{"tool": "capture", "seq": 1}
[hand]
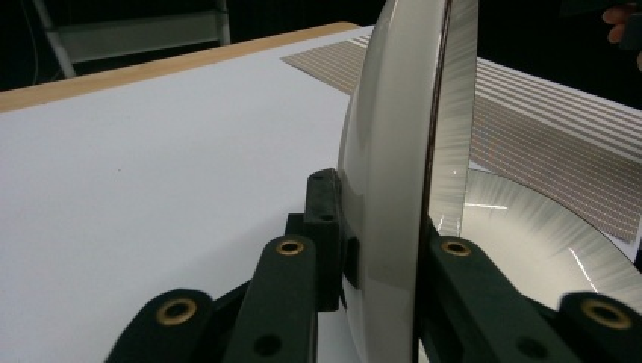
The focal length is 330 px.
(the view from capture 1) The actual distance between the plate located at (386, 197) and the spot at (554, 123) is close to 17.6 in.
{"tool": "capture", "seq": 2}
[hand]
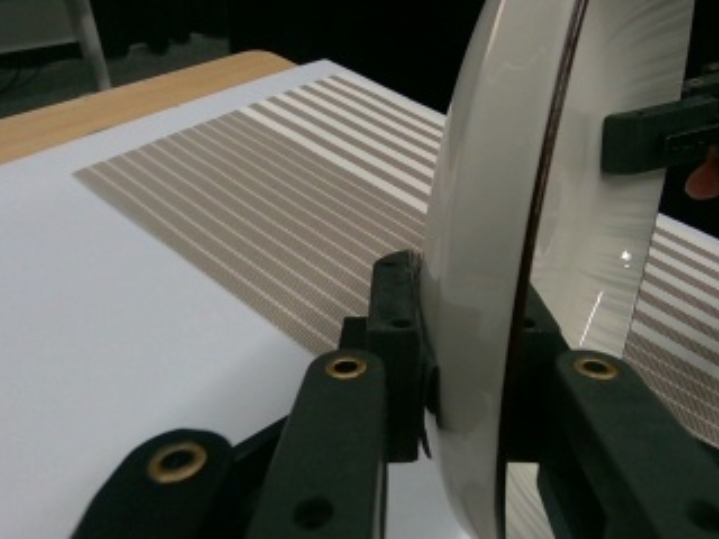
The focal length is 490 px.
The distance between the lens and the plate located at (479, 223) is 2.7 in.
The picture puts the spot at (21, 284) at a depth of 11.2 in.
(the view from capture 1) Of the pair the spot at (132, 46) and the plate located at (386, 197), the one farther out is the spot at (132, 46).
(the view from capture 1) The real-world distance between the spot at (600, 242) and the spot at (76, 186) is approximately 15.0 in.
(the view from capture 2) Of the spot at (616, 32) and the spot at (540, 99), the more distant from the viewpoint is the spot at (616, 32).
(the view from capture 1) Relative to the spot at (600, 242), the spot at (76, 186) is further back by 1.9 in.
